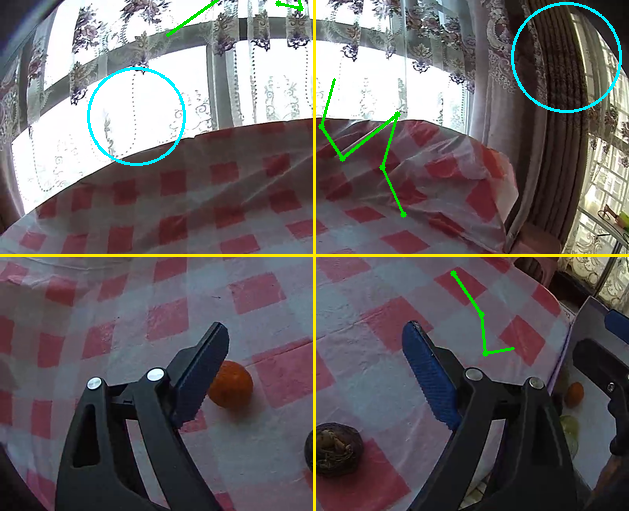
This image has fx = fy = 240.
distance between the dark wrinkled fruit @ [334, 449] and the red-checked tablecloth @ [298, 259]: 241 mm
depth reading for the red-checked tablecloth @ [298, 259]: 324 mm
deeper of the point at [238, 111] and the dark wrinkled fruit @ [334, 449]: the point at [238, 111]
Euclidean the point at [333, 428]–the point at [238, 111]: 657 mm
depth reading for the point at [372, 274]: 292 mm
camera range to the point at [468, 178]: 310 mm
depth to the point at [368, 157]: 462 mm
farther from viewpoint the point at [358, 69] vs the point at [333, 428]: the point at [358, 69]
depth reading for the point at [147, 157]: 379 mm
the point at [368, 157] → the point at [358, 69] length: 353 mm
